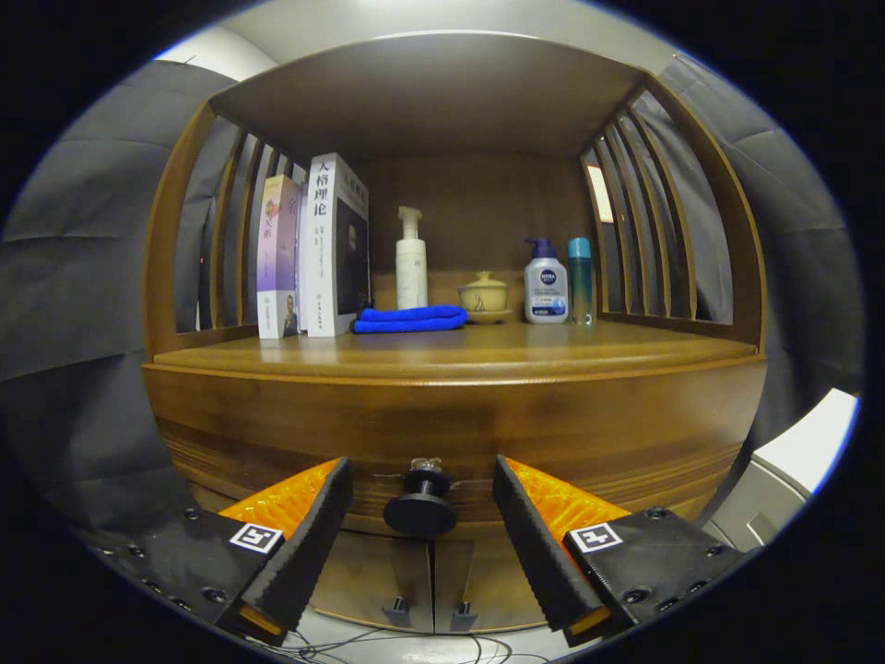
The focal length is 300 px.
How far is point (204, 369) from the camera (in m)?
0.186
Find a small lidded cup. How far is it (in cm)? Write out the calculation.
Position in the image: (485, 295)
Opposite edges: (460, 298), (508, 296)
Apparent span = √((508 - 460)² + (298 - 296)²) = 48 px
Physical span ≈ 6.8 cm
Depth = focal length × physical span / apparent span = 300 × 6.8 / 48 = 42.5 cm
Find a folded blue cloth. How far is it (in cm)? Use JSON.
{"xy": [410, 319], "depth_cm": 35.5}
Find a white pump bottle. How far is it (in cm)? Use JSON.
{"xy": [411, 261], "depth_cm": 40.1}
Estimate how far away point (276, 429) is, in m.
0.175
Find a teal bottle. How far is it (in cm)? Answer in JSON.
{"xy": [580, 277], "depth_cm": 39.3}
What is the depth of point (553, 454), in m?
0.156
